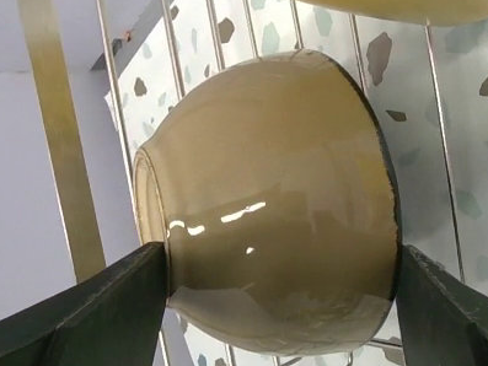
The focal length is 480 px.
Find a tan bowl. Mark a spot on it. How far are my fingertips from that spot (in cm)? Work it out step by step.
Where the fingertips would meet: at (281, 253), depth ≈ 14.8 cm
Tan bowl: at (266, 186), depth ≈ 12.4 cm
Ahead = object depth − fingertip depth = 12.4 − 14.8 = -2.4 cm
Right of the fingertips ≈ -0.3 cm
Down from the fingertips ≈ -2.1 cm
Total distance = √(ahead² + right² + down²) = √((-2.4)² + (-0.3)² + (-2.1)²) = 3.2 cm
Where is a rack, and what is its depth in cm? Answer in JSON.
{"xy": [42, 28], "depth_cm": 19.9}
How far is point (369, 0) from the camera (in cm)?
12.0
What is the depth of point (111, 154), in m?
0.433
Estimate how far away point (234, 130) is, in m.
0.132
